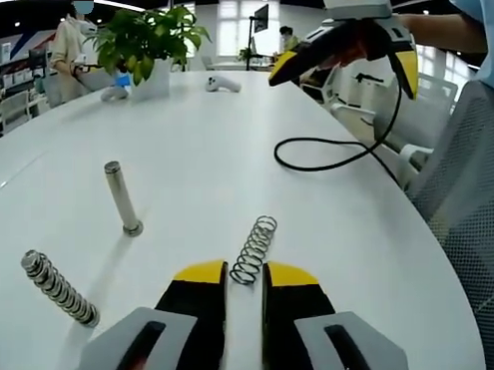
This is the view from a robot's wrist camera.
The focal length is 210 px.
**In a camera coordinate system whose z axis points into the scene, would the spring sit at a higher z than the potted plant?**
no

**Suppose a tracker confused the two and placed the spring at the potted plant's location. In the image, is its error toward the left or right?**
left

**Would the claim 'the potted plant sits to the left of the spring from the camera's view' be a mistake?**
no

